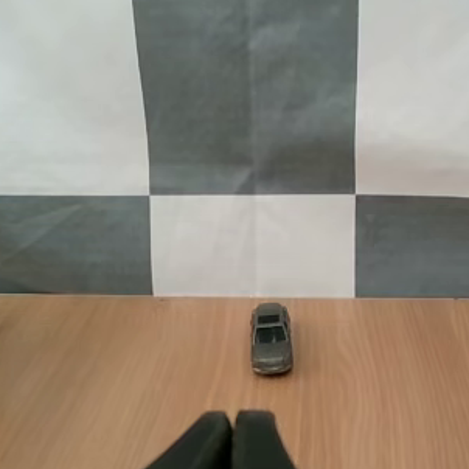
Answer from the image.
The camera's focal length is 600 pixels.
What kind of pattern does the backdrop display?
A checkered pattern

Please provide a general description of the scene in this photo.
A small grey toy car rests on a wooden surface with a light brown finish. Behind it hangs a backdrop of large dark grey and white squares. The dark tips of a gripper are visible at the bottom edge.

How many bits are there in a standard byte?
Eight bits

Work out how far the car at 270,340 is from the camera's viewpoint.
The car at 270,340 lies at roughly 380mm from the camera.

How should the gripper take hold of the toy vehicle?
Grasp it gently by its two long sides, as it may roll if it is pushed along its length.

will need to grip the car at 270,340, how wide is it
The car at 270,340 has a width of 25mm.

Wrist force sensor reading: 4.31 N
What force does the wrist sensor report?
4.31 N

